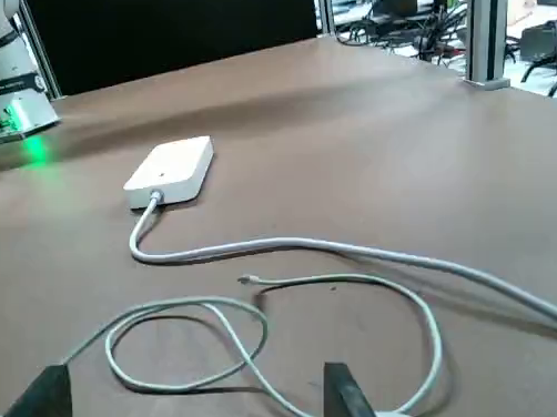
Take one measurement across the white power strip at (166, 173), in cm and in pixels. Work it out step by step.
Physical size ≈ 10.7 cm
Opposite edges: (129, 180), (209, 166)
Size in pixels = √((209 − 129)² + (180 − 166)²) = 81 px
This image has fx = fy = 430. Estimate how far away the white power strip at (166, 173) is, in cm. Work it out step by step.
Distance from the camera = focal length × physical size ÷ size in pixels = 430 × 10.7 ÷ 81 = 56.8 cm
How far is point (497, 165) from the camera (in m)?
0.42
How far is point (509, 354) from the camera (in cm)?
22.7
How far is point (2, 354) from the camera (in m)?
0.32
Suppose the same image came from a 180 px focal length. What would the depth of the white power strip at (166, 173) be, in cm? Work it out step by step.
Distance from the camera = focal length × physical size ÷ size in pixels = 180 × 10.7 ÷ 81 = 23.8 cm
